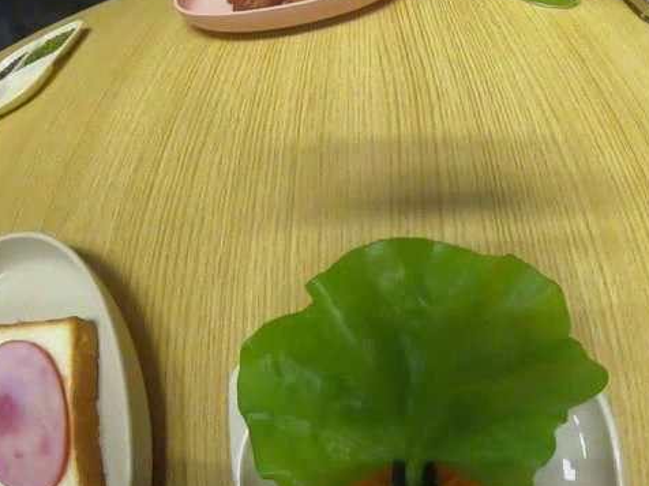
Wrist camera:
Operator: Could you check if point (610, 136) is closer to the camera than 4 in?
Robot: nope
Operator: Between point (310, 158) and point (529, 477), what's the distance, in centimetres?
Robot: The distance is about 19.3 cm.
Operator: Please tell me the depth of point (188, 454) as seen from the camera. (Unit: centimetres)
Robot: Estimated at 16.2 cm.
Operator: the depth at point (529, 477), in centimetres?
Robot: 11.7 cm from the camera.
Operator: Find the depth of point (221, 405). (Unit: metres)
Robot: Depth: 0.171 m.
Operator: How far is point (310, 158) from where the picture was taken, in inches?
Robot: I'd estimate 9.0 in.
